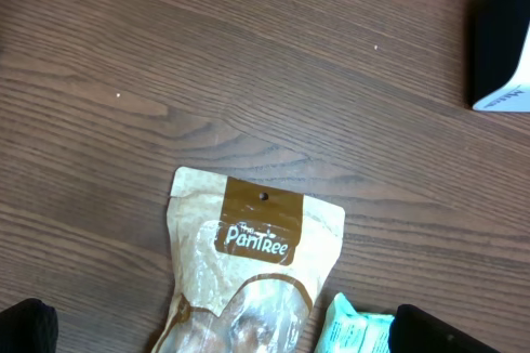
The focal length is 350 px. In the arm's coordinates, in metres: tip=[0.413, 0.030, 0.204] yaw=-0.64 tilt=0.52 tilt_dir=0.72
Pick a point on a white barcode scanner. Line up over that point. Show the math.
White barcode scanner: at (519, 25)
Going straight down, the gripper lands at: (191, 250)
Gap right in the image ≈ 0.256 m
Gap up in the image ≈ 0.179 m
Image right, in the arm's axes = (cos(yaw), sin(yaw)) = (cos(-0.64), sin(-0.64)) = (0.802, -0.597)
Image up, in the arm's axes = (-sin(yaw), cos(yaw)) = (0.597, 0.802)
Move = gap right * image right + gap up * image up = 0.256 * (0.802, -0.597) + 0.179 * (0.597, 0.802) = (0.312, -0.009) m
Goal = tip + move = (0.413, 0.030) + (0.312, -0.009) = (0.725, 0.021) m
Distance to move = sqrt(0.312^2 + (-0.009)^2) = 0.312 m
Lined up before moving (within 0.02 m)? 0.312 >= 0.02, so no
